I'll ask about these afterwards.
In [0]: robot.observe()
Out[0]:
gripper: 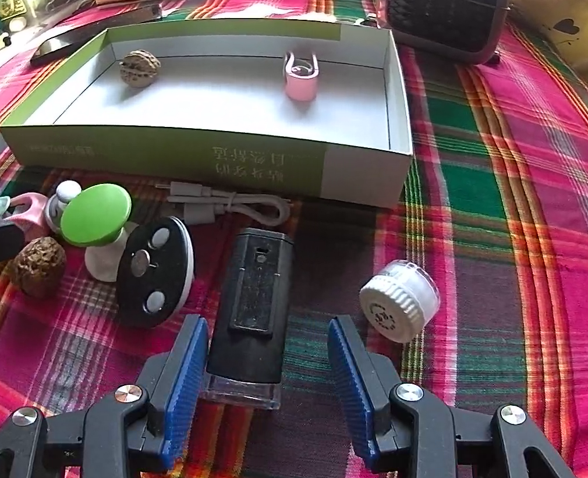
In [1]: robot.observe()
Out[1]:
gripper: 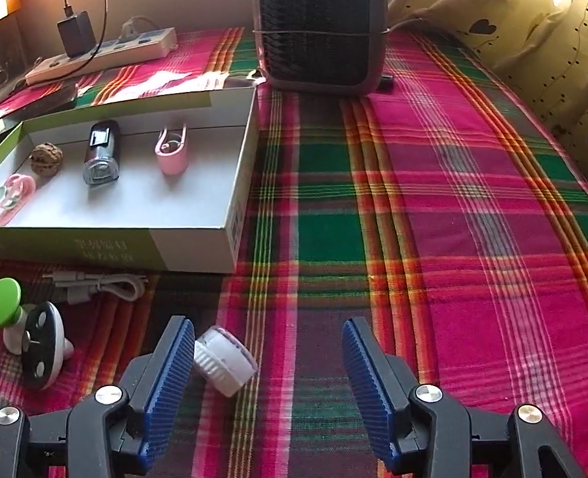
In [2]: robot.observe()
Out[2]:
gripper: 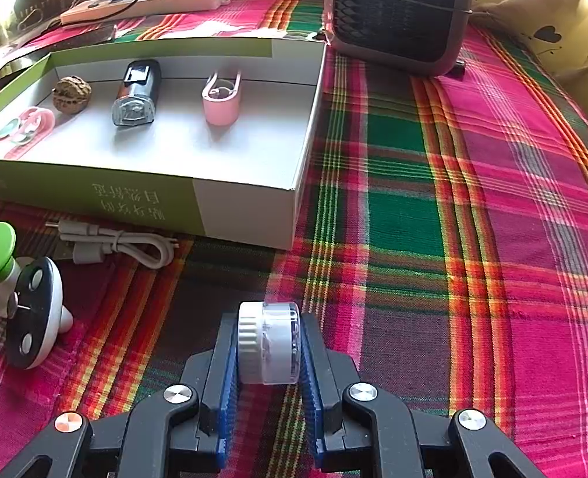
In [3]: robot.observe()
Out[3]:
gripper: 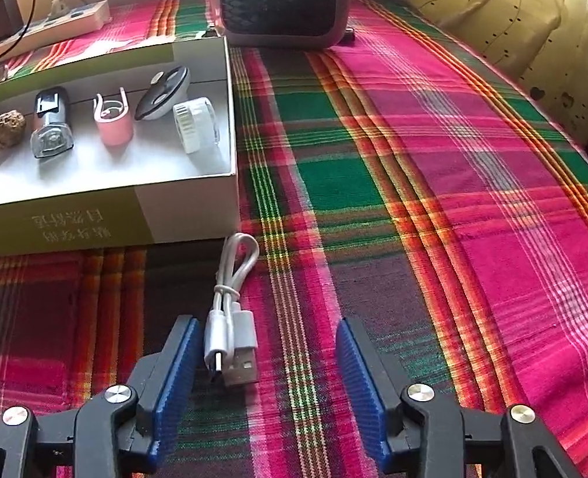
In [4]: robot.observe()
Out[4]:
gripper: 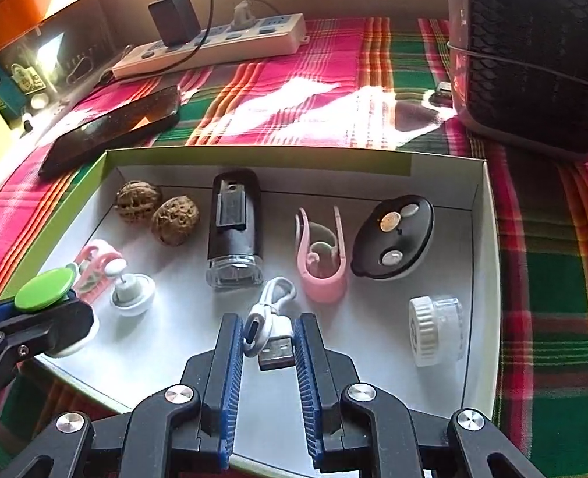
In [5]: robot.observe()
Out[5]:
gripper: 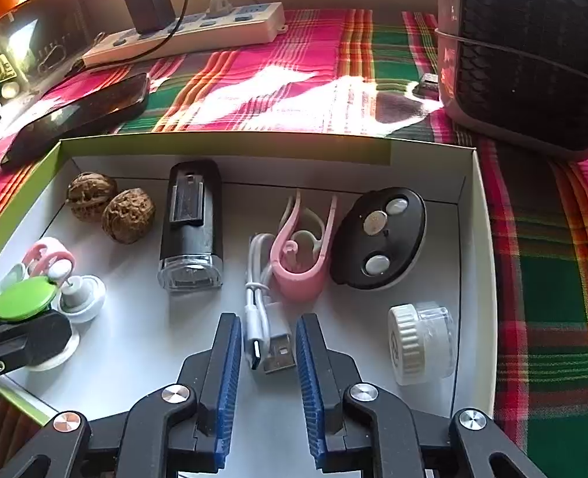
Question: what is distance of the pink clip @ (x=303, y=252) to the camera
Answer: Roughly 14.4 cm

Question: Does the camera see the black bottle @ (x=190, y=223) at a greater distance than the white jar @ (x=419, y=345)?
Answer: Yes

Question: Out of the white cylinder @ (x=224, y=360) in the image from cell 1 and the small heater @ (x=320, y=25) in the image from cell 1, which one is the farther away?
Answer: The small heater

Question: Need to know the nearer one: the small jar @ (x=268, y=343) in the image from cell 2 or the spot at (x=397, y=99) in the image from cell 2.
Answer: The small jar @ (x=268, y=343) in the image from cell 2

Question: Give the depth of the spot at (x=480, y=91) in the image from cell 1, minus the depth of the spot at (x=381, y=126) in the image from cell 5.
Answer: 12.6 cm

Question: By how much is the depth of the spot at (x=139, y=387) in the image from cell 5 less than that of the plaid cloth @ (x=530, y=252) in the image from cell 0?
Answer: 3.2 cm

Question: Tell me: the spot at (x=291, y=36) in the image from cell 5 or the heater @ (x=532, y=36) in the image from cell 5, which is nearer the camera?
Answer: The heater @ (x=532, y=36) in the image from cell 5

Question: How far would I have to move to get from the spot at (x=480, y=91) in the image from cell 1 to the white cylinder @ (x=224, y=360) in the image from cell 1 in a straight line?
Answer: Roughly 37.6 cm

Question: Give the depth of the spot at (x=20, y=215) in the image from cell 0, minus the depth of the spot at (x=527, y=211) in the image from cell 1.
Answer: -7.0 cm

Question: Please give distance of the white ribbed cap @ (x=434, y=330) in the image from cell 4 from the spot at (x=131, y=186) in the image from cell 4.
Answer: Roughly 18.2 cm

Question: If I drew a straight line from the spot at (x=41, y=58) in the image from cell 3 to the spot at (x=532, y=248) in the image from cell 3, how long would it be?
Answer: Roughly 48.0 cm

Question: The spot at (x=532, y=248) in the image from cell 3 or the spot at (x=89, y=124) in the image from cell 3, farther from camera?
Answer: The spot at (x=89, y=124) in the image from cell 3

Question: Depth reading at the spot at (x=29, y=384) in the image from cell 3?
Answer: Roughly 10.3 cm

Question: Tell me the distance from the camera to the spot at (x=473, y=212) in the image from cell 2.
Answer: Roughly 17.0 cm

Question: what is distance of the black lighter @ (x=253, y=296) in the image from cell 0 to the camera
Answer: Roughly 11.4 cm

